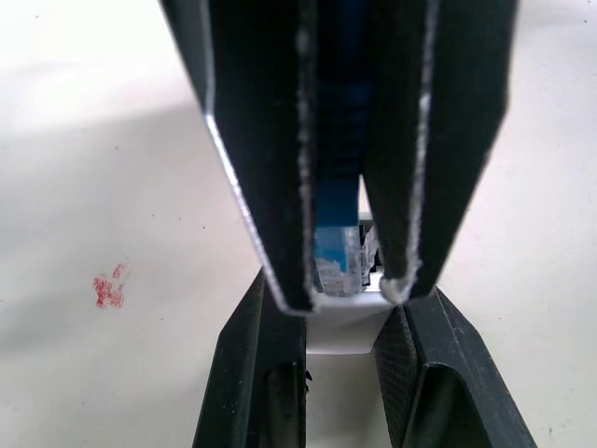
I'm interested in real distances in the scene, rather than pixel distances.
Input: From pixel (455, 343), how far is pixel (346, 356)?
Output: 33 mm
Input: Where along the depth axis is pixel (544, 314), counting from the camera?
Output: 101 mm
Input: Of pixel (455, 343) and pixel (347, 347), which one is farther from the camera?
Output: pixel (347, 347)
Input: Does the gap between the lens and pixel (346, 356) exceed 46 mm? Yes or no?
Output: yes
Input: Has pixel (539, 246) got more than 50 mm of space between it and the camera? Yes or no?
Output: yes
